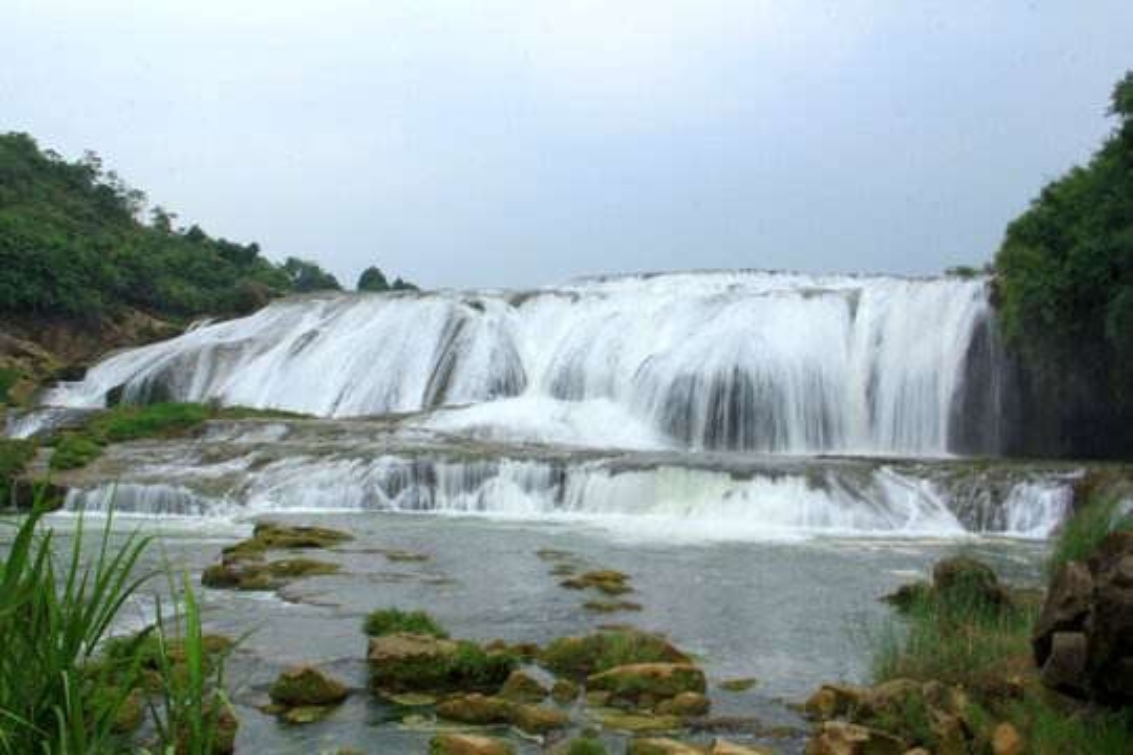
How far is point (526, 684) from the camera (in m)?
7.281
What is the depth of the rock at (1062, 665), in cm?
551.2
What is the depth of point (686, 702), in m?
7.008
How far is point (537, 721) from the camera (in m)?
6.645
